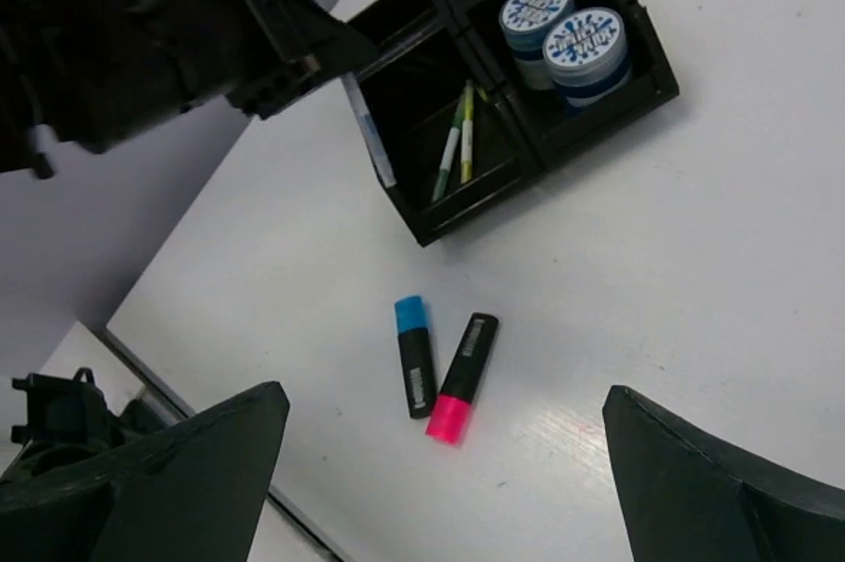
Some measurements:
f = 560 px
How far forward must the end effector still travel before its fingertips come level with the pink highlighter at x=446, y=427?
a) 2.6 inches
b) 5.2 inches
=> b)
